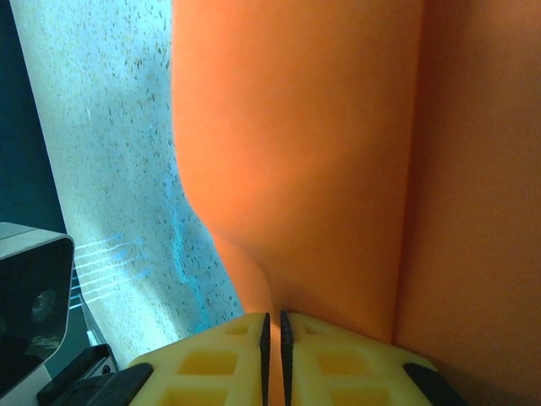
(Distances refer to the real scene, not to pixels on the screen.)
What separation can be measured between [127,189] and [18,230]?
108mm

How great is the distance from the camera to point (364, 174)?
0.07 metres

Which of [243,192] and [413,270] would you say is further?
[243,192]

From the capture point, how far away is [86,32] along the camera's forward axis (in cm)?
19.9

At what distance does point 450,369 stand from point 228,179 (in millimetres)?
70

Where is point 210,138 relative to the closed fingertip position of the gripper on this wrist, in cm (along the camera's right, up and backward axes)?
(-2.0, 5.5, -0.8)

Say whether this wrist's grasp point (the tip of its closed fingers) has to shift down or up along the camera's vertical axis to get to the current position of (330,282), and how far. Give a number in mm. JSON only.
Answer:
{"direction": "up", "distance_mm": 17}

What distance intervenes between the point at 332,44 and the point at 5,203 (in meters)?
0.63

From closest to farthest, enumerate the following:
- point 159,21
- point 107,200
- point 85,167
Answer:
point 159,21 → point 107,200 → point 85,167

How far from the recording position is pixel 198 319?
0.16 meters

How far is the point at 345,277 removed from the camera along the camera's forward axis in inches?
2.89

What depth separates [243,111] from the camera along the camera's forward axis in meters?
0.09

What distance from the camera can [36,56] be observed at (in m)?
0.38

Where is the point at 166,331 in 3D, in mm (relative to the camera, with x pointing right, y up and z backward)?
(-67, -80, -210)

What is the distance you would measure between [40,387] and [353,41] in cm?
15.1

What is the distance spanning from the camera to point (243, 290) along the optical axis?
0.359 ft

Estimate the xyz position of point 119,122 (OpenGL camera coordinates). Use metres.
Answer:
(-0.087, 0.048, -0.188)

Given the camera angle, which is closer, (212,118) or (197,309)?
(212,118)

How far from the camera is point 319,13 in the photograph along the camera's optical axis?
64mm

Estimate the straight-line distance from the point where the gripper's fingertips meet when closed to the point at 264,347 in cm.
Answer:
1.8

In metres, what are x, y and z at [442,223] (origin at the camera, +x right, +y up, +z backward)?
(0.030, -0.003, -0.057)

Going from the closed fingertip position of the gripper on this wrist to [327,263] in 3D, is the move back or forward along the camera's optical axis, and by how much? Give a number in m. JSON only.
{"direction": "back", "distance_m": 0.017}

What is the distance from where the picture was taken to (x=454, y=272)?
57mm

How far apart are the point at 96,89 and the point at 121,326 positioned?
0.24 metres

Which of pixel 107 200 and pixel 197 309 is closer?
pixel 197 309

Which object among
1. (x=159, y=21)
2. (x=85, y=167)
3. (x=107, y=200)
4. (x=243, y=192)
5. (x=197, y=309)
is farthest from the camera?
(x=85, y=167)
